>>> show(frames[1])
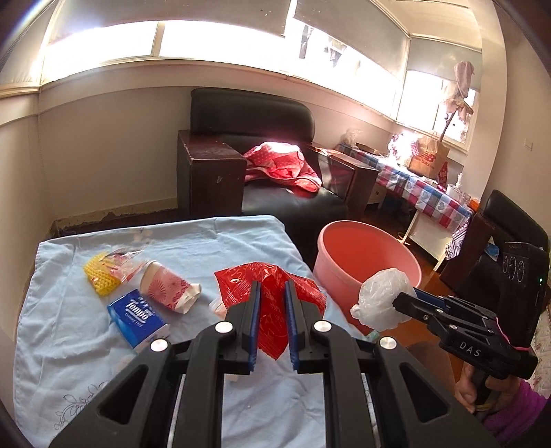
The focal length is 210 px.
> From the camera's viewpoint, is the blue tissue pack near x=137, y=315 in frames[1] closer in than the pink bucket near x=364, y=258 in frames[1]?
Yes
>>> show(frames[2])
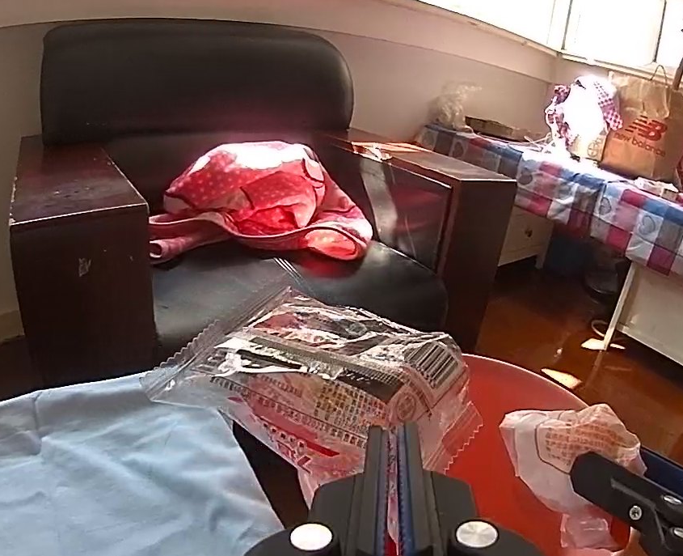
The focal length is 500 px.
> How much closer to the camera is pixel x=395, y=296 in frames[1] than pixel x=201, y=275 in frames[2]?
0.651 m
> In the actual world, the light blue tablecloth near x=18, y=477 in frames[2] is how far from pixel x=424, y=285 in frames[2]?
0.776 m
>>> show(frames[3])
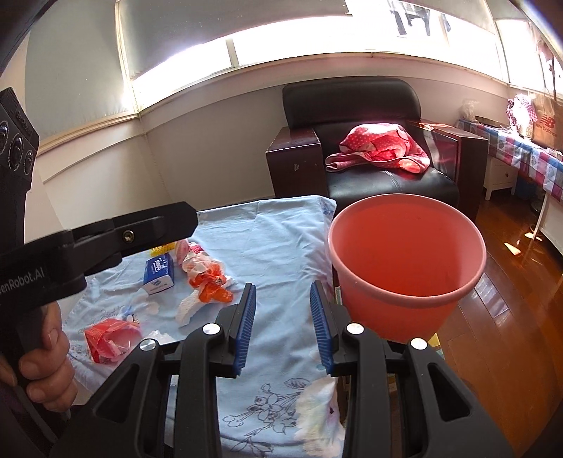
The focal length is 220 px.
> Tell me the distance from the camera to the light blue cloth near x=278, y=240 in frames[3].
0.368 m
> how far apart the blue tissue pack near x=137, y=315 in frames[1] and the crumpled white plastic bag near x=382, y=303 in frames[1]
0.264 m
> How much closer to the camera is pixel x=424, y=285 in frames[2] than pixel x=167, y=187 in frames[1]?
0.319 m
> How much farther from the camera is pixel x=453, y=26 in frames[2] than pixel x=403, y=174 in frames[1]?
0.310 m
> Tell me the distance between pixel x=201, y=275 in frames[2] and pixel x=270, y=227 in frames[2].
0.207 m
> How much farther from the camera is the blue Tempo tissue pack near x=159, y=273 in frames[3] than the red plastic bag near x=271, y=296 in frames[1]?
0.193 m
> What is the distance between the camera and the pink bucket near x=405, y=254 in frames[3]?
0.352 m
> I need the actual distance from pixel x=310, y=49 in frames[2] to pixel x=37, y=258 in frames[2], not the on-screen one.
0.962 m
